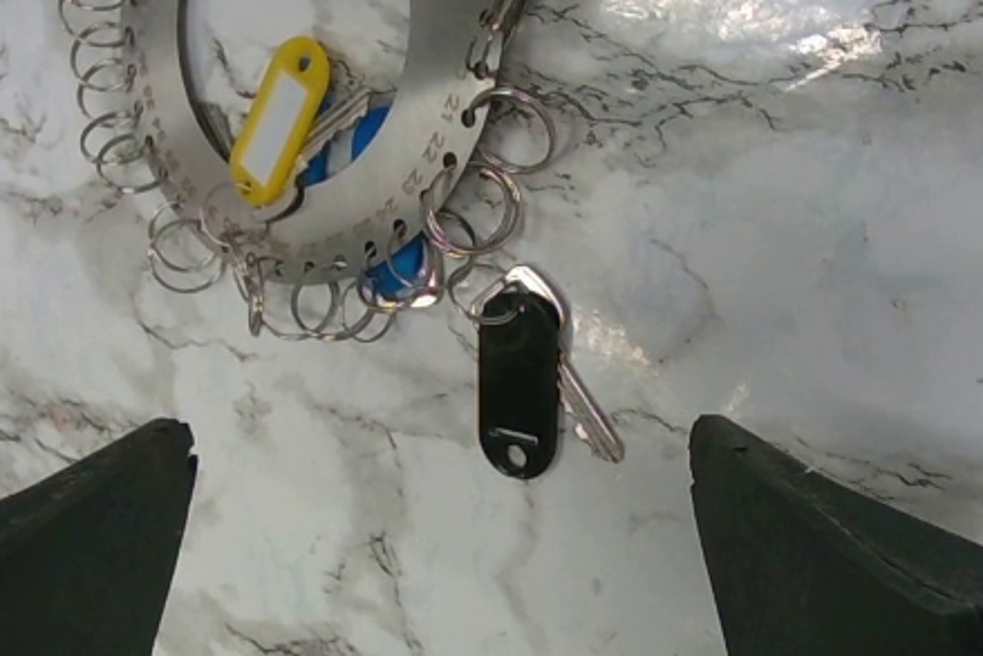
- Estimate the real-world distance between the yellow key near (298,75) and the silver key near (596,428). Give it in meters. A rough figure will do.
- 0.12 m
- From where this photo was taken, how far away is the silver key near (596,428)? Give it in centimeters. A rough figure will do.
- 21 cm
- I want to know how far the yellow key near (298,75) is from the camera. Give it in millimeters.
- 233 mm
